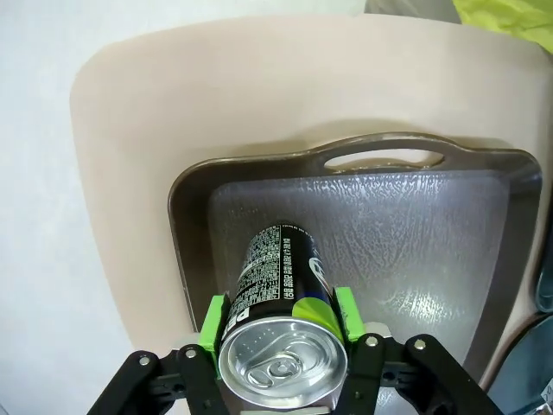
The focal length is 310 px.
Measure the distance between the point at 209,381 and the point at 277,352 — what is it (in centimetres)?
3.0

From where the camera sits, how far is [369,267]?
0.770ft

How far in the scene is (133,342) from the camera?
10.36 inches

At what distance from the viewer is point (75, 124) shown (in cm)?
18.9

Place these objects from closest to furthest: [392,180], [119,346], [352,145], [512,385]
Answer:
[352,145]
[392,180]
[119,346]
[512,385]

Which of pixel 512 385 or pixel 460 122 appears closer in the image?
pixel 460 122

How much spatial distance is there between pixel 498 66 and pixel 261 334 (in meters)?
0.25

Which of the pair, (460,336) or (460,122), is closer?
(460,122)

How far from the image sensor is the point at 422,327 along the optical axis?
0.855 feet

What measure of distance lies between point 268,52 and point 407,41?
0.315 feet

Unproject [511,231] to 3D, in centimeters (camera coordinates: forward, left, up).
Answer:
(22.3, -20.0, -0.7)

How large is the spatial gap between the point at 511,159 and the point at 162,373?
255 millimetres

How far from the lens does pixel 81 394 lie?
303 mm

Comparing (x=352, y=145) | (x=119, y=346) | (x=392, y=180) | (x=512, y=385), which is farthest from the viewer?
(x=512, y=385)

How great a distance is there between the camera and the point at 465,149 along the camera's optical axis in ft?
0.59

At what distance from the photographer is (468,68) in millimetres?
183

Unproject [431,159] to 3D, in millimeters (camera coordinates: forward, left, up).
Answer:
(202, -106, 45)

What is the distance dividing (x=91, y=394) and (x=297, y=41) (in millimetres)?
436

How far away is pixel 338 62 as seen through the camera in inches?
7.22

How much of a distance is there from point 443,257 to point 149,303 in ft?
0.82

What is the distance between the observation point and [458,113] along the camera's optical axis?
0.641ft

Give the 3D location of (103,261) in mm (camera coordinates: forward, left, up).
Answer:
(230, 150, -32)

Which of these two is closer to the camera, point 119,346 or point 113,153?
point 113,153
